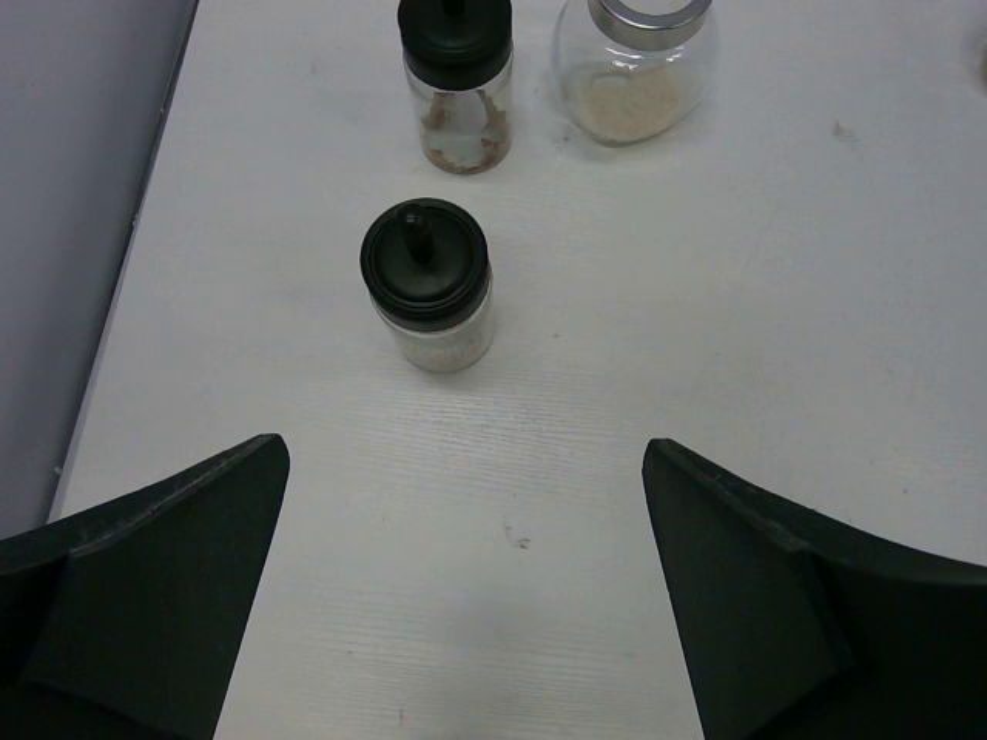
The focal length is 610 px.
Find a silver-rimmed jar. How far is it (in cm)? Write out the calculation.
Location: (636, 70)
Endpoints: (552, 73), (707, 73)
Size in the image = 707 - 552 = 155 px
Real size ≈ 9.4 cm
Distance = focal length × real size / size in the image = 610 × 9.4 / 155 = 37.0 cm
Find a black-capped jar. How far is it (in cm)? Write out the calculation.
Location: (427, 285)
Endpoints: (371, 296), (491, 276)
Size in the image = √((491 - 371)² + (296 - 276)²) = 122 px
Real size ≈ 5.8 cm
Distance = focal length × real size / size in the image = 610 × 5.8 / 122 = 29.0 cm
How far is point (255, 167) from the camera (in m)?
0.419
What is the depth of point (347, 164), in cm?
41.8
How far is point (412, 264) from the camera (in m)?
0.280
